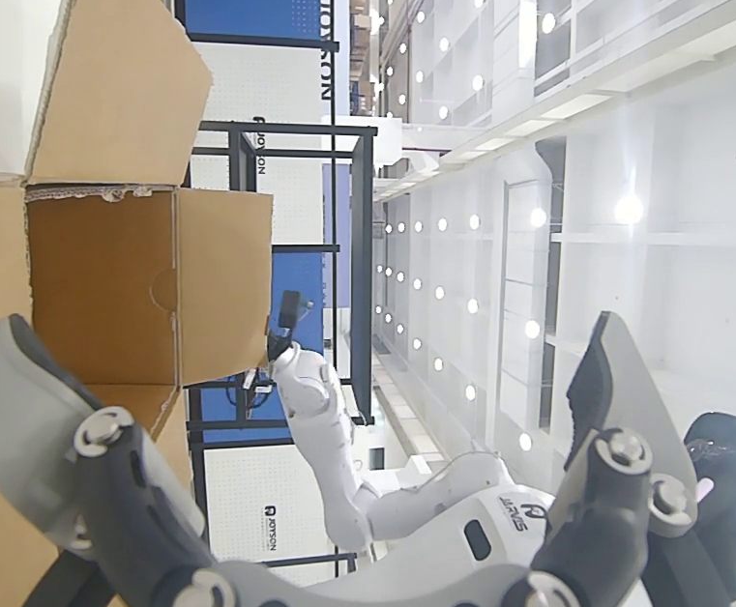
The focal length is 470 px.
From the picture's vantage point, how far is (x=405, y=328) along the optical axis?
8.194 metres

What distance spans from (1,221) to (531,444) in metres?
6.517

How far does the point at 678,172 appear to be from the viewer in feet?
14.235

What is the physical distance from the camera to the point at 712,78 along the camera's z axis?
13.364 ft

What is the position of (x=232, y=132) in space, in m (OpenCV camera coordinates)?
(-0.331, -0.417, 1.124)

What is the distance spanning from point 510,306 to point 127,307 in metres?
6.320

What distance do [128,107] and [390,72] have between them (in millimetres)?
7694

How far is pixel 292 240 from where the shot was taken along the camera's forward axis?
10.854 feet

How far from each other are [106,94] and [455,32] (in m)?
7.391

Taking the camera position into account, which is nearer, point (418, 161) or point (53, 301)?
point (53, 301)

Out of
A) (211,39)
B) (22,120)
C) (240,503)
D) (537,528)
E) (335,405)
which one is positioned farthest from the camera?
(240,503)

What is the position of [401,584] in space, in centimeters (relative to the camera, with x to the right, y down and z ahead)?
(4.1, 34.0, 55.5)

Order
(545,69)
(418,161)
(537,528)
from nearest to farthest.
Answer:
(537,528), (545,69), (418,161)

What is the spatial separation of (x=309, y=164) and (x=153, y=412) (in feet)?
9.754

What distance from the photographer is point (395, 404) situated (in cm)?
792.1

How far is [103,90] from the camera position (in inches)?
9.60

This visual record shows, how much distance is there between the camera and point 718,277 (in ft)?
13.109

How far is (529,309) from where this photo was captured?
19.867 feet

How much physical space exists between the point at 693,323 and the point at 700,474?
4.452 metres

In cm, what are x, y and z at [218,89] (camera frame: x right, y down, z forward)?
(-98.6, -140.8, 300.9)

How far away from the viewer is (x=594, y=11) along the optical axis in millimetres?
4732

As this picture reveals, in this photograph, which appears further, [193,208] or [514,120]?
[514,120]

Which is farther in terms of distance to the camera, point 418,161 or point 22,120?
point 418,161
